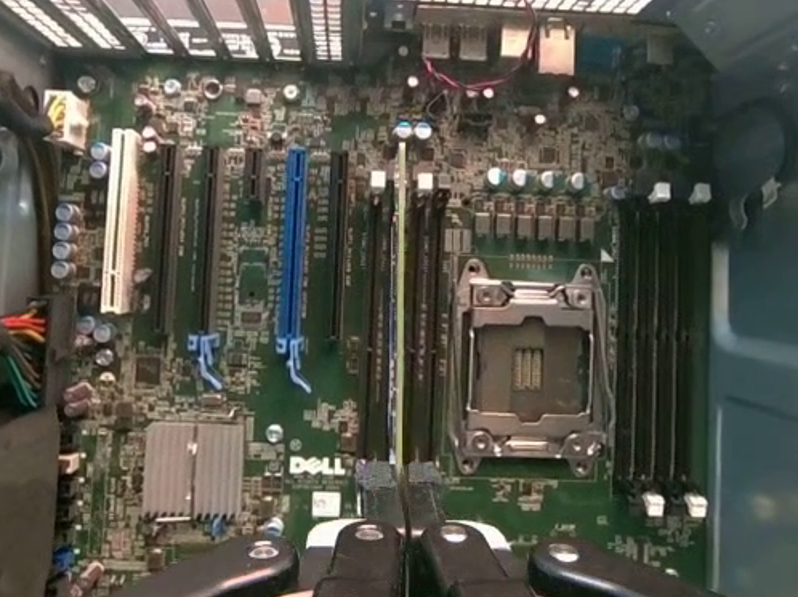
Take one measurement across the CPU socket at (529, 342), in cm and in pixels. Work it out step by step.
True span ≈ 8.4 cm
Edges: (528, 456), (531, 281)
Apparent span = √((531 - 528)² + (456 - 281)²) = 175 px
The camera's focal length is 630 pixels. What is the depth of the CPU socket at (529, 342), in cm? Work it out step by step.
Distance from the camera = focal length · true span / apparent span = 630 · 8.4 / 175 = 30.2 cm
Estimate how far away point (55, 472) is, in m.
0.271
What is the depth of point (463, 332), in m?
0.306
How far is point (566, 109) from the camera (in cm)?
31.7
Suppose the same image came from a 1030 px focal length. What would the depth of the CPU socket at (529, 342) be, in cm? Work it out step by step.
Distance from the camera = focal length · true span / apparent span = 1030 · 8.4 / 175 = 49.4 cm
